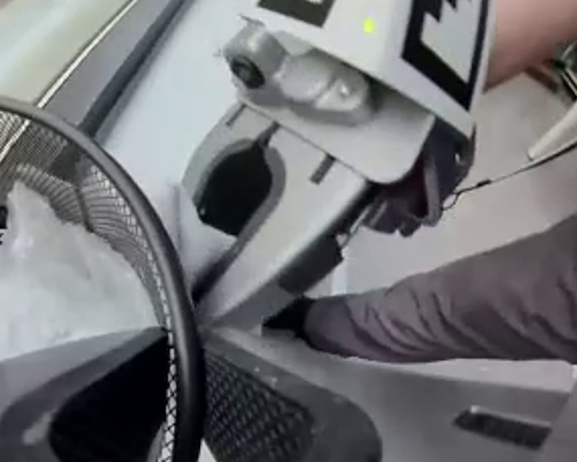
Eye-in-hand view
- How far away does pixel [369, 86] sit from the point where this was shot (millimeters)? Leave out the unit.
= 113
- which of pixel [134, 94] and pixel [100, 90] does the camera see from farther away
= pixel [134, 94]
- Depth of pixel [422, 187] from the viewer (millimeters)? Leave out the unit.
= 148
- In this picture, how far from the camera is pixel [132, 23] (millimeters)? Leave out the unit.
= 413
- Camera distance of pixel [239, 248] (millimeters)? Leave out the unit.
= 128
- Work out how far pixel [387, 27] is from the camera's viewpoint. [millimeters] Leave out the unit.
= 82
